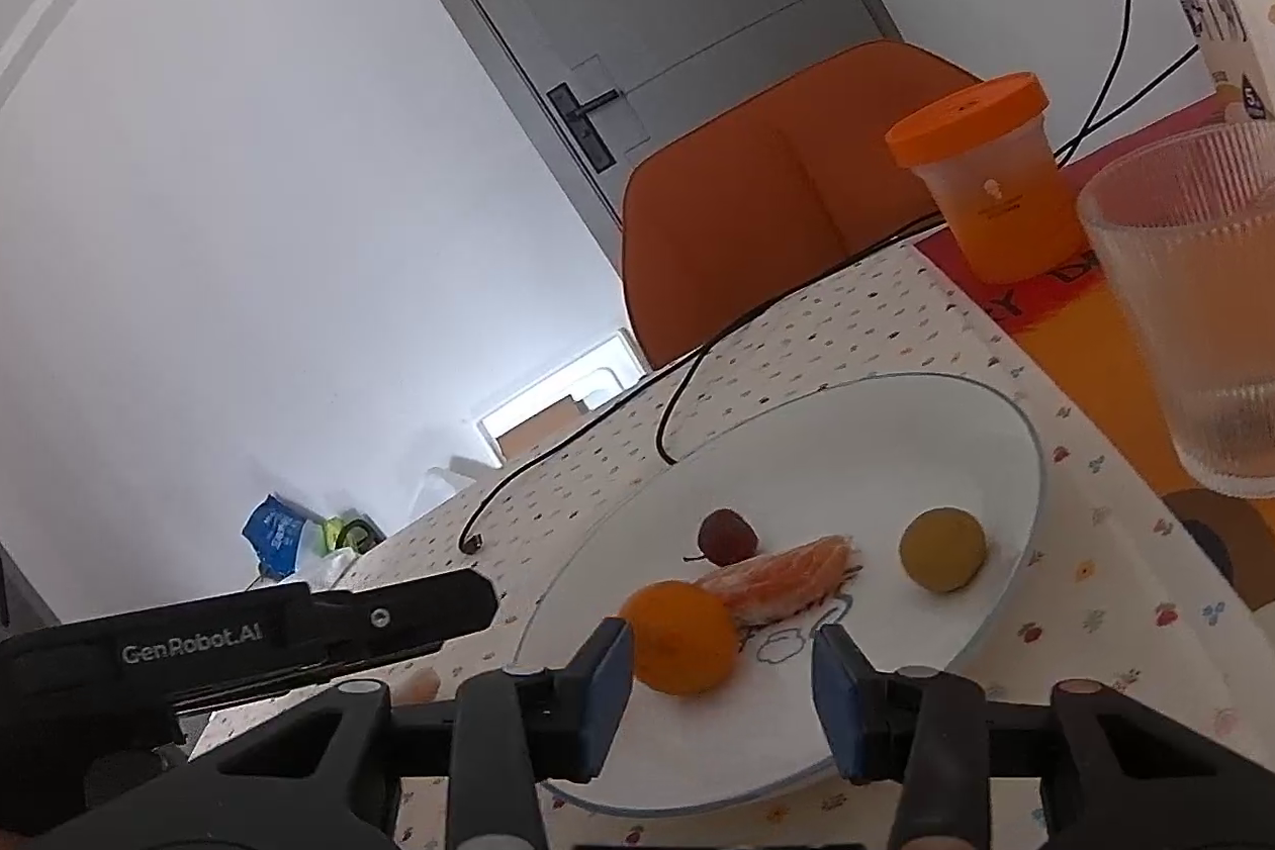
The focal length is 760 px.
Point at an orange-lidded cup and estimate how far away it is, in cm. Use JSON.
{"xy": [985, 181], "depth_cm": 38.1}
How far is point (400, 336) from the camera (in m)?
1.813
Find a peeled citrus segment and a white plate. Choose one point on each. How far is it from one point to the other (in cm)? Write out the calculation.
Peeled citrus segment: at (782, 568), depth ≈ 26.0 cm
White plate: at (962, 436), depth ≈ 26.1 cm
Difference across the image ≈ 8.0 cm
Depth difference = 26.1 - 26.0 = 0.1 cm
Total distance = √(difference across the image² + depth difference²) = √(8.0² + 0.1²) = 8.0 cm
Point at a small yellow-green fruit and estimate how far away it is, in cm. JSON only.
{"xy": [942, 549], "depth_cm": 22.3}
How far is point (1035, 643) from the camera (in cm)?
20.2
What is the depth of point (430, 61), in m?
1.529
